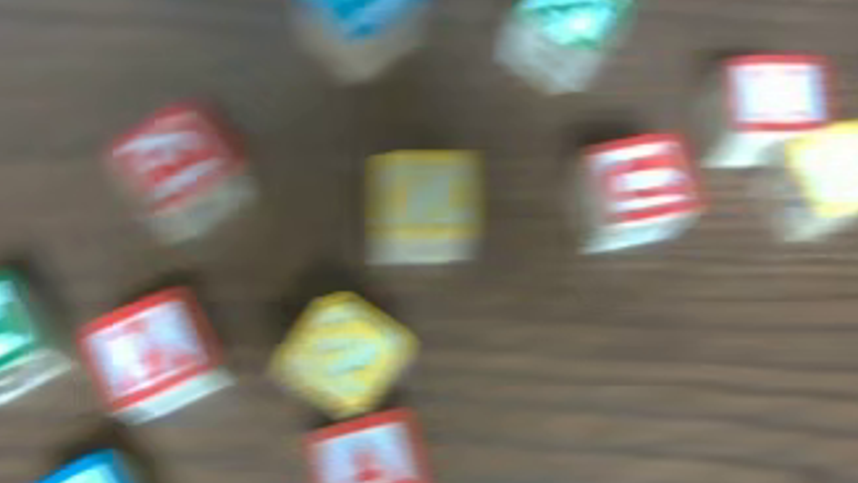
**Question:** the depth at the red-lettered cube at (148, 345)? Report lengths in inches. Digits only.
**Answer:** 10.4

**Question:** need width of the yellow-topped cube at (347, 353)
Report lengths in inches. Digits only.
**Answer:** 1.4

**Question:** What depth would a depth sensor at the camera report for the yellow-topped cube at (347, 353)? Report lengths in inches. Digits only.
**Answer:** 10.6

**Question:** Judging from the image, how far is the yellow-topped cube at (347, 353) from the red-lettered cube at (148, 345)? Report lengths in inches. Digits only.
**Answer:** 2.4

